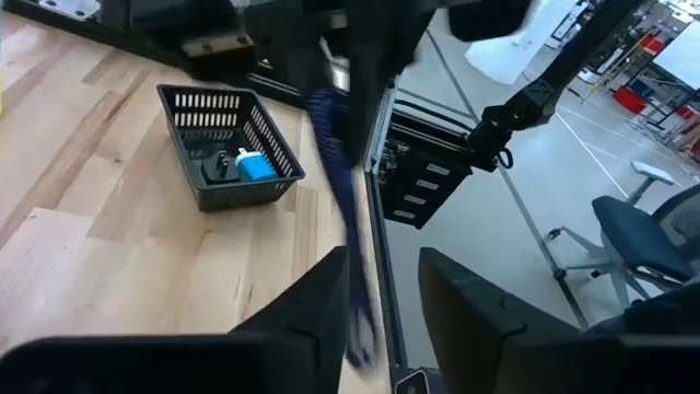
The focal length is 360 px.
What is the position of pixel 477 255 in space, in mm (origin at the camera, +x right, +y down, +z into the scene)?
(657, 290, 1867)

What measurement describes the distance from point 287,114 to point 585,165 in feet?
12.370

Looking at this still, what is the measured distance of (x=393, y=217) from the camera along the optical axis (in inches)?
29.28

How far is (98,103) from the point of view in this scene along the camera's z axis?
0.405 meters

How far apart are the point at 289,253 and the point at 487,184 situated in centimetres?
229.0

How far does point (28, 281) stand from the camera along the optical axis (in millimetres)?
267

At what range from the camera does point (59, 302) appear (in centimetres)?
26.5

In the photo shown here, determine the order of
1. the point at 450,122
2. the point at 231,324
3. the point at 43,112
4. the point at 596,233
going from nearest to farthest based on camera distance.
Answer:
the point at 231,324, the point at 43,112, the point at 450,122, the point at 596,233

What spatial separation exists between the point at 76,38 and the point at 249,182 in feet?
1.158

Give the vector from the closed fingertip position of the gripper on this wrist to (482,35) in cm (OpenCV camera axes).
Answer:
(5.3, -10.0, 6.2)

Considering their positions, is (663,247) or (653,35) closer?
(663,247)

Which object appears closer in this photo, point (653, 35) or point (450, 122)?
point (450, 122)

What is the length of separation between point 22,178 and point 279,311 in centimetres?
38.2

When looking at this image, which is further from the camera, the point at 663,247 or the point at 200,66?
the point at 663,247

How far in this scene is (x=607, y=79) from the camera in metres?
4.945

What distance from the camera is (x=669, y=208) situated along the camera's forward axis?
2.046 m

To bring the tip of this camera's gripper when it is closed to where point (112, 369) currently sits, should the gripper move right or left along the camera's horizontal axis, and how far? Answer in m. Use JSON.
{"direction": "left", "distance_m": 0.035}

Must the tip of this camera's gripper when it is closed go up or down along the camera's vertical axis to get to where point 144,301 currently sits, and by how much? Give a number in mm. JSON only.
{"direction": "down", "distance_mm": 62}

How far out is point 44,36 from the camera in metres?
0.441

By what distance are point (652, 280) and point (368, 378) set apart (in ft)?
7.486

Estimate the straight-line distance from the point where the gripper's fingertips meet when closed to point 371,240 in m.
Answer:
0.319

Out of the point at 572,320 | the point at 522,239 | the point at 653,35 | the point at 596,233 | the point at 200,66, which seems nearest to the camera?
the point at 200,66

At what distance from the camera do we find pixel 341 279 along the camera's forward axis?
84mm

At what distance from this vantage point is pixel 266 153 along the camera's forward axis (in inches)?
16.54

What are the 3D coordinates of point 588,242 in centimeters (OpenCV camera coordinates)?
(148.2, 26.2, 220.5)

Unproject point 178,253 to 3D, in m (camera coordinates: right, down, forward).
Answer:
(-0.158, 0.048, 0.319)

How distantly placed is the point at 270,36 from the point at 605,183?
13.127ft
